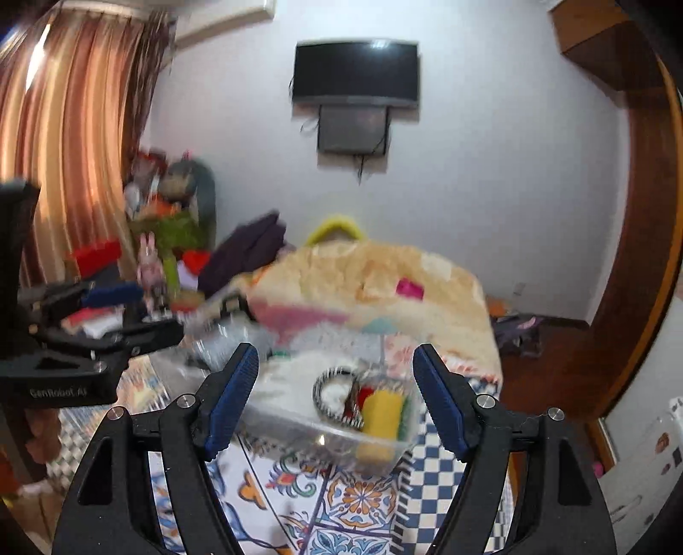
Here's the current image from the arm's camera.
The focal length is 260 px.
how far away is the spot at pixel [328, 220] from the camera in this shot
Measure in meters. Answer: Looks like 1.608 m.
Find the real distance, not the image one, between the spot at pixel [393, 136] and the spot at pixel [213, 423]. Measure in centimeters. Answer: Roughly 157.4 cm in a straight line.
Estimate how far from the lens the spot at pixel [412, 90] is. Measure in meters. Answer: 1.119 m from the camera.
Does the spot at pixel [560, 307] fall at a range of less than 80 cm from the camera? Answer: no
